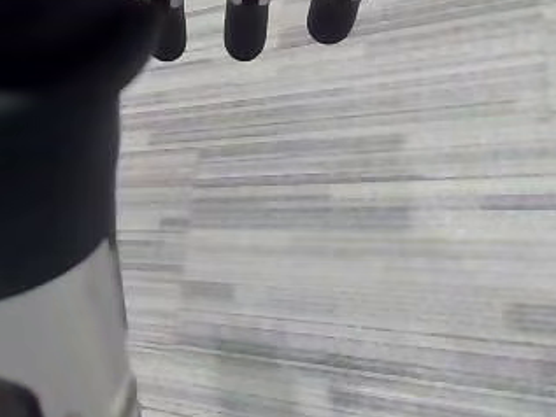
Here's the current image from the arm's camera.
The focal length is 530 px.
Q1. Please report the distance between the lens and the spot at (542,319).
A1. 58.1 centimeters.

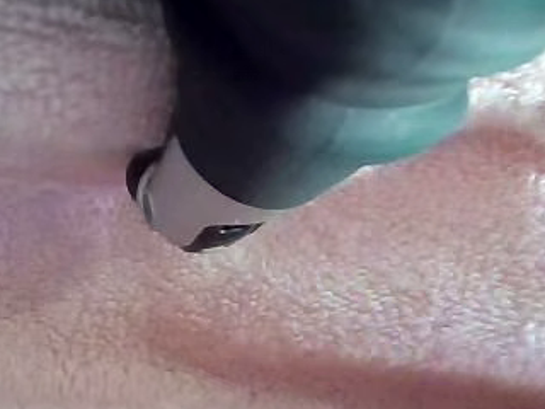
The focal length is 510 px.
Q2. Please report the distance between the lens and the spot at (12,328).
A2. 13.4 centimeters.

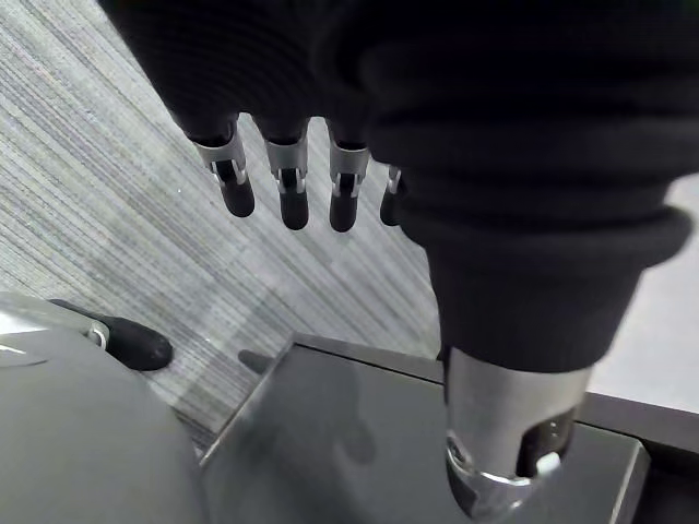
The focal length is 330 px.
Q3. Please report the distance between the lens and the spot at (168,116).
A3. 53.7 centimeters.

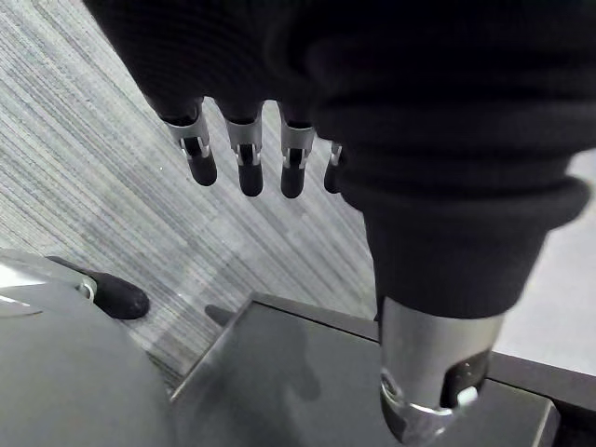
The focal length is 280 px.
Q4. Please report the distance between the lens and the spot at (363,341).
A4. 21.6 centimeters.

